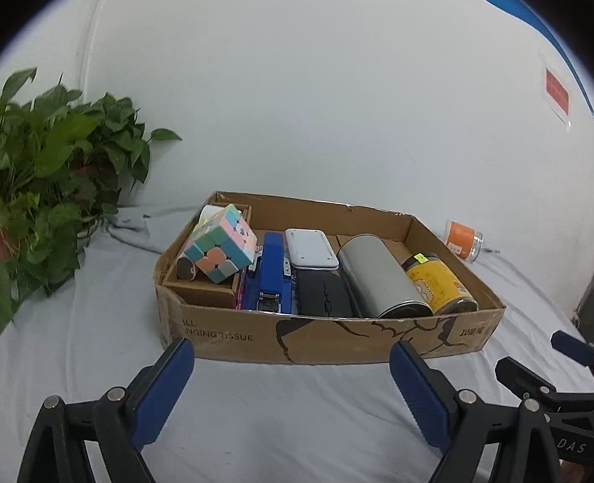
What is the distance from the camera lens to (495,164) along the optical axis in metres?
0.662

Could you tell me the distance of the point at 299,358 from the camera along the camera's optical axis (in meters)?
0.249

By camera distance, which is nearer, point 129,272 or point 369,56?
point 129,272

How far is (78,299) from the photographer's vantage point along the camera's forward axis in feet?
0.882

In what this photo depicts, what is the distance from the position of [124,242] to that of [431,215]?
2.690 ft

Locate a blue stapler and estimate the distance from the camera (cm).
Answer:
(270, 270), 27.5 cm

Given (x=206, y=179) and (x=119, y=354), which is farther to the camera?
(x=206, y=179)

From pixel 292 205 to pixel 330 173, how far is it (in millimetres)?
170

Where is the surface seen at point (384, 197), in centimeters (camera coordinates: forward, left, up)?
(68.9, -24.3, 12.6)

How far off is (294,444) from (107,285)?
1.120ft

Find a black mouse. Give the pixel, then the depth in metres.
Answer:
(325, 297), 0.280 metres

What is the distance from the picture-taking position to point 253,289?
10.91 inches

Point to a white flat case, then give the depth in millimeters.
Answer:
(312, 249), 376 millimeters

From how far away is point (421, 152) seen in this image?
2.105 ft

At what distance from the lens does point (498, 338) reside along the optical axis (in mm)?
319

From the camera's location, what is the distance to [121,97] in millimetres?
492

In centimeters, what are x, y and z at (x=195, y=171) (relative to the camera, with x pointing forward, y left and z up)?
(61.3, 25.8, 18.3)

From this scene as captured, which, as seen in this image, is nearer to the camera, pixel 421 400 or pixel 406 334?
pixel 421 400

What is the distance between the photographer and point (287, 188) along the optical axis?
657mm

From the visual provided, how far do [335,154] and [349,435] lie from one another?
60.2cm
